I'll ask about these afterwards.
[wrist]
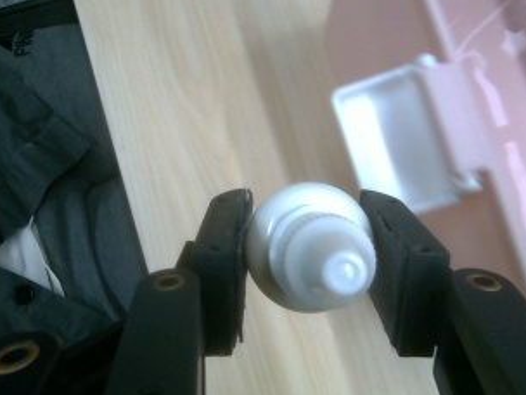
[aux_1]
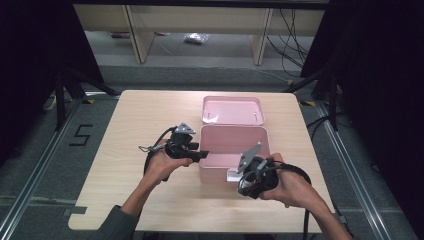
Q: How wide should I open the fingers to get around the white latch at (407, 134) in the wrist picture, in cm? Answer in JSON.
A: {"estimate_cm": 2.7}
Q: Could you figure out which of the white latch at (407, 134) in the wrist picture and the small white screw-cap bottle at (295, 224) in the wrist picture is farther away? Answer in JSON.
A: {"estimate": "white latch"}
